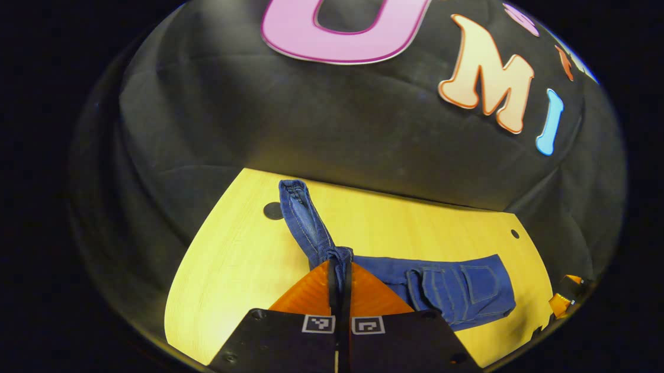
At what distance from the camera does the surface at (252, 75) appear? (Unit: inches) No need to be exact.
~12 in
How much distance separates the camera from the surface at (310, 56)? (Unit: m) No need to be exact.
~0.27 m
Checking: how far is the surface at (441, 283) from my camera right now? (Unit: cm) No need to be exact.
~28 cm
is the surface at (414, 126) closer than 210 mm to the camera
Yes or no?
no
